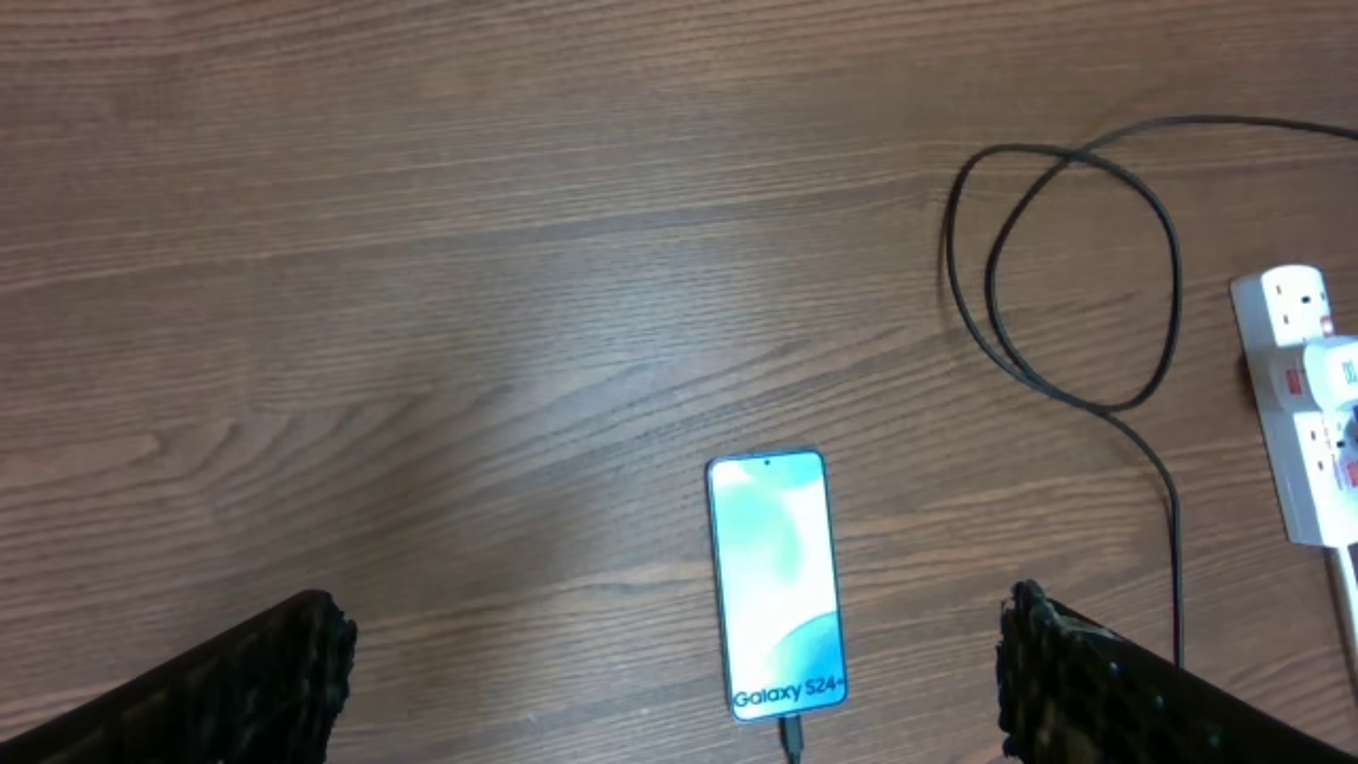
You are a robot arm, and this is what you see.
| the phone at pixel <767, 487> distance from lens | 42.4 centimeters |
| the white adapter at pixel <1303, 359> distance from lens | 46.9 centimeters |
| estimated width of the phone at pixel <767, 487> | 7.5 centimeters |
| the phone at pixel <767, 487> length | 15.7 centimeters |
